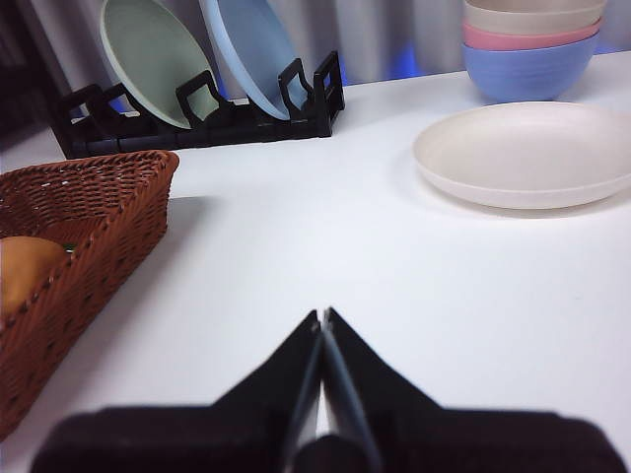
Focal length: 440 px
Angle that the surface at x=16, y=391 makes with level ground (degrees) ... 70
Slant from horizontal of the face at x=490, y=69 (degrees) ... 74
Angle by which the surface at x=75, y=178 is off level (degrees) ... 73
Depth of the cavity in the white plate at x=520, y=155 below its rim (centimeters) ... 2.4
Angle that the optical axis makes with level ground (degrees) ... 32
